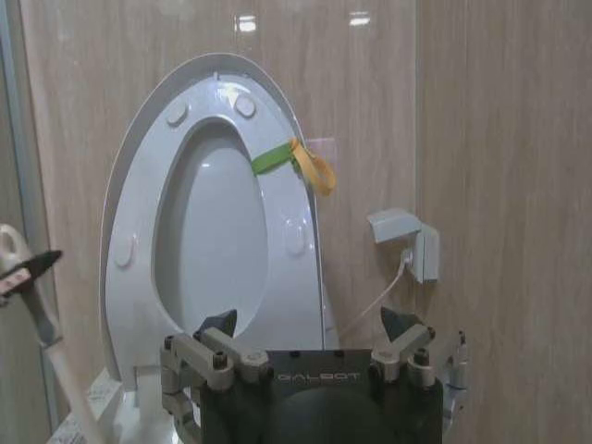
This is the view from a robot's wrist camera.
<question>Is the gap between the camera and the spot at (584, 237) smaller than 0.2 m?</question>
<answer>no</answer>
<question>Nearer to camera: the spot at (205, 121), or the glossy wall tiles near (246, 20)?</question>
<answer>It looks like the spot at (205, 121) is nearer.</answer>
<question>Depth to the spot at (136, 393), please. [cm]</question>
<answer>The camera is 55.0 cm from the spot at (136, 393).</answer>
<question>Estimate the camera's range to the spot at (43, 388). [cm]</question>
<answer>Roughly 91.5 cm.</answer>
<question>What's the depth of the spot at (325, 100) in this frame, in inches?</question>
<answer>Maybe 33.3 in.</answer>
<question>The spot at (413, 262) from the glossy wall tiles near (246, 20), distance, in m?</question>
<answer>I'd say 0.658 m.</answer>
